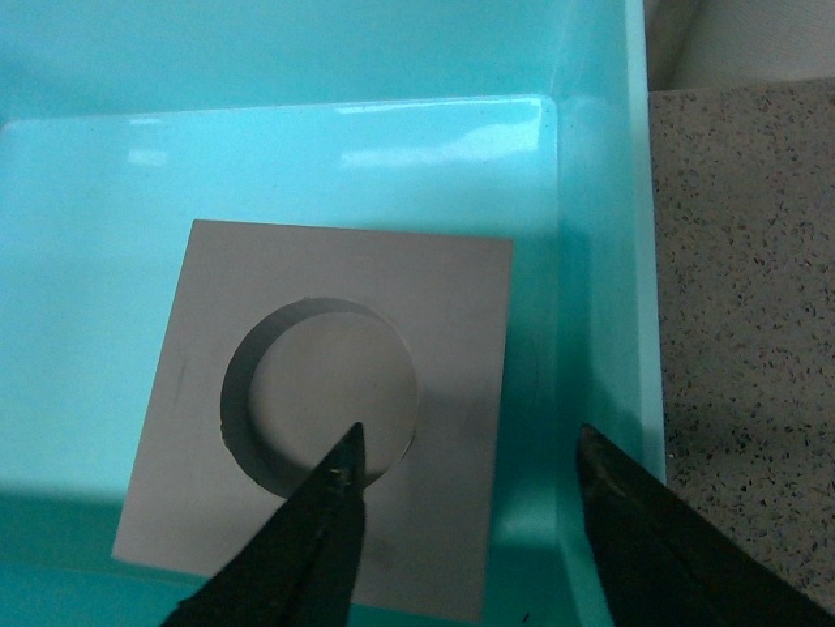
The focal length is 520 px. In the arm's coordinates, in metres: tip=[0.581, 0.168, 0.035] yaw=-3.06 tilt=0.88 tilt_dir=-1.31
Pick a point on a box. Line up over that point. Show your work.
Box: pixel (457, 118)
Going straight down, the gripper lands at: (471, 447)
Offset right in the image ≈ -0.011 m
Offset up in the image ≈ 0.151 m
Image right, in the arm's axes = (cos(yaw), sin(yaw)) = (cos(-3.06), sin(-3.06)) = (-0.997, -0.082)
Image up, in the arm's axes = (-sin(yaw), cos(yaw)) = (0.082, -0.997)
Move = offset right * image right + offset up * image up = -0.011 * (-0.997, -0.082) + 0.151 * (0.082, -0.997) = (0.023, -0.150) m
Target = tip + move = (0.581, 0.168) + (0.023, -0.150) = (0.604, 0.018) m
Length of the move = sqrt(0.023^2 + (-0.150)^2) = 0.152 m
Lined up already (within 0.02 m)? 0.152 >= 0.02, so no
